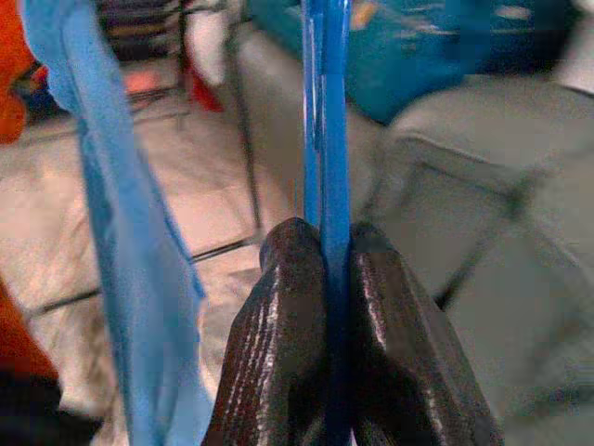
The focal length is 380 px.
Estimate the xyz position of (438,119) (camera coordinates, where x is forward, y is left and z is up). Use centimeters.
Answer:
(49.6, -18.7, 13.2)

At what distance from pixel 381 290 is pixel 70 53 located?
0.189 meters

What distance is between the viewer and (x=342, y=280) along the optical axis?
74 millimetres

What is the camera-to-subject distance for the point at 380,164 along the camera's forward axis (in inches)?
23.54

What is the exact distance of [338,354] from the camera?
0.069 m

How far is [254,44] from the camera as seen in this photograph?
86.6cm

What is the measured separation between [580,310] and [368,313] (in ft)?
1.451

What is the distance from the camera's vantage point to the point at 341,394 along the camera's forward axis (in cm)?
6.9

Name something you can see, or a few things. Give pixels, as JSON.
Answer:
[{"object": "blue hanger", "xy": [325, 103]}]

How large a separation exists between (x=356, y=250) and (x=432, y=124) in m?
0.479

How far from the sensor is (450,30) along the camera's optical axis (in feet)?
1.571

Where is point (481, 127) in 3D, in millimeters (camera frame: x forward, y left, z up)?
(460, -226, 113)

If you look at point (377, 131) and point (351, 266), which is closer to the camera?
point (351, 266)

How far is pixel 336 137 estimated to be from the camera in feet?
0.270

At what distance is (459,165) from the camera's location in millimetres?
491

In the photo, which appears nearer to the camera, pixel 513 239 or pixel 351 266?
pixel 351 266

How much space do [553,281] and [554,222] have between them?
67 millimetres

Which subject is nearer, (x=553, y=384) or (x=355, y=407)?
(x=355, y=407)
